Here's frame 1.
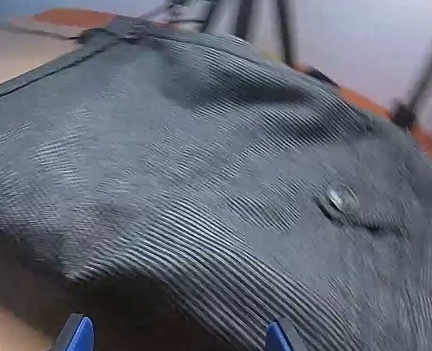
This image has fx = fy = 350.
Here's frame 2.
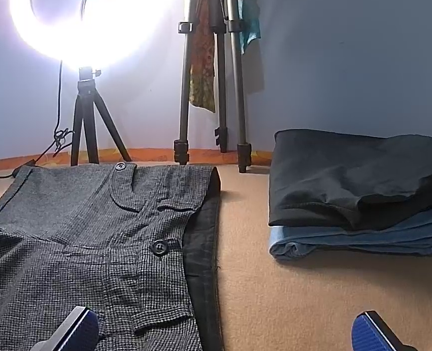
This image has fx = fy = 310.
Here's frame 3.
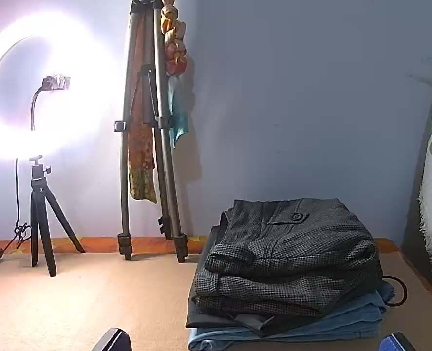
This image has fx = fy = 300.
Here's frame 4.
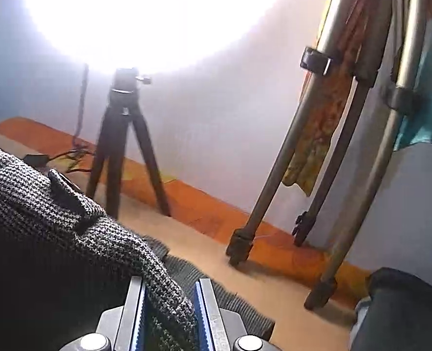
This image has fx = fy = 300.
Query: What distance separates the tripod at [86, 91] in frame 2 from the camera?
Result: 49.3cm
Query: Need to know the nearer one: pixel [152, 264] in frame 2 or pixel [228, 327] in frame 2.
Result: Pixel [228, 327] in frame 2
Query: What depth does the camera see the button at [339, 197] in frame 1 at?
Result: 22.4cm
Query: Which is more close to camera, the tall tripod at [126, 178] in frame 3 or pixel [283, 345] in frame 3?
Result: Pixel [283, 345] in frame 3
